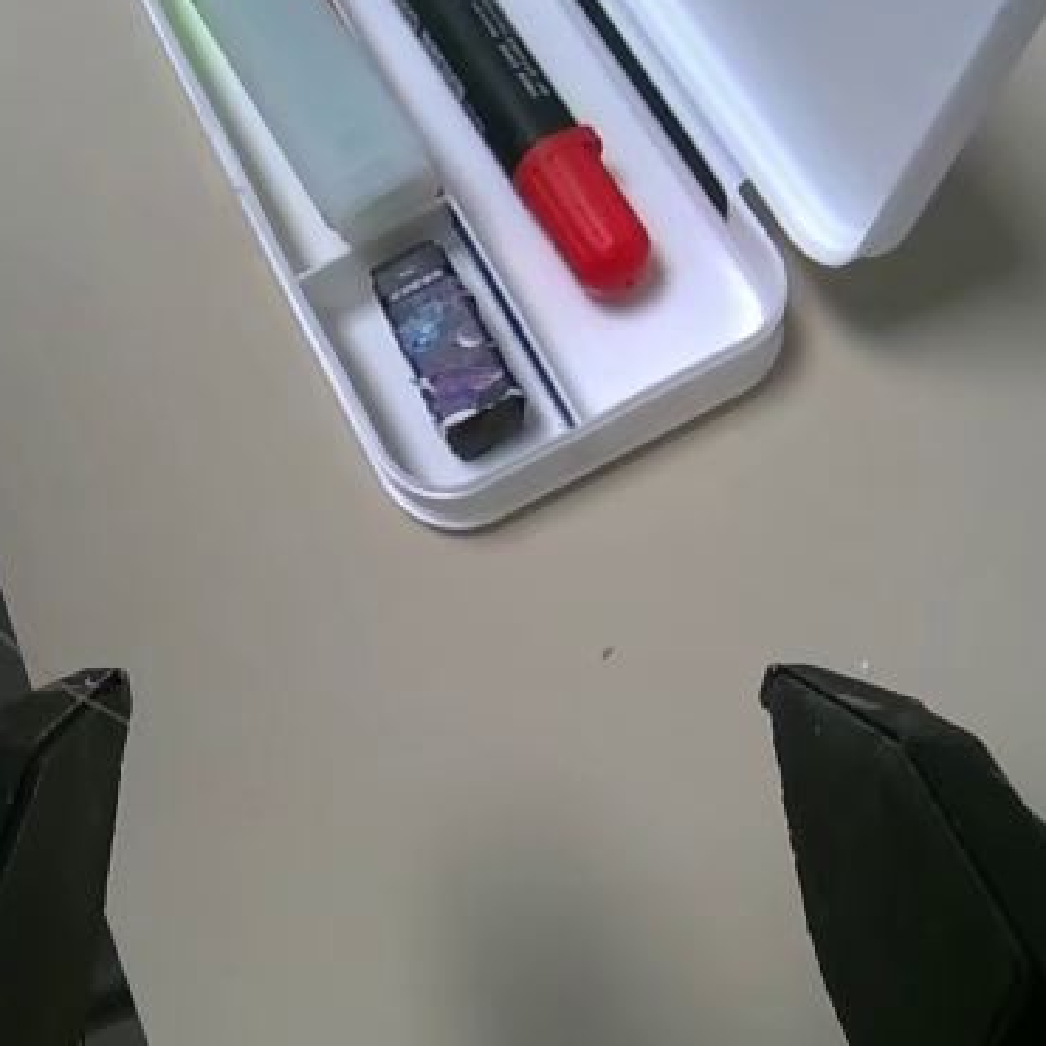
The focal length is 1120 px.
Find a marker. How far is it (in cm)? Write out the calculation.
Position in the image: (551, 153)
Edge pixels: (487, 139), (556, 95)
Size in the image = √((556 − 487)² + (139 − 95)²) = 82 px
Physical size ≈ 1.6 cm
Distance = focal length × physical size / size in the image = 1120 × 1.6 / 82 = 21.9 cm
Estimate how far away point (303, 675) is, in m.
0.23
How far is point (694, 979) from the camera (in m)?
0.19
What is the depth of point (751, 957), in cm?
19.1
